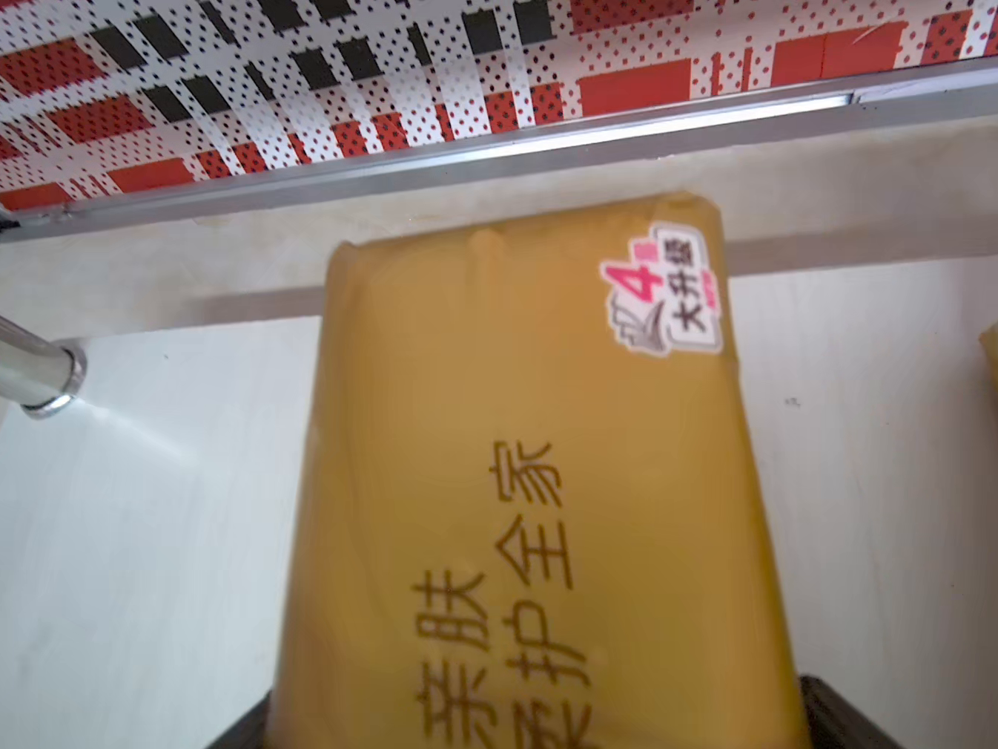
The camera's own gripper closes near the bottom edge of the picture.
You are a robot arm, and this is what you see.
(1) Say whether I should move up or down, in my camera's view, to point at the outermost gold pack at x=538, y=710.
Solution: up
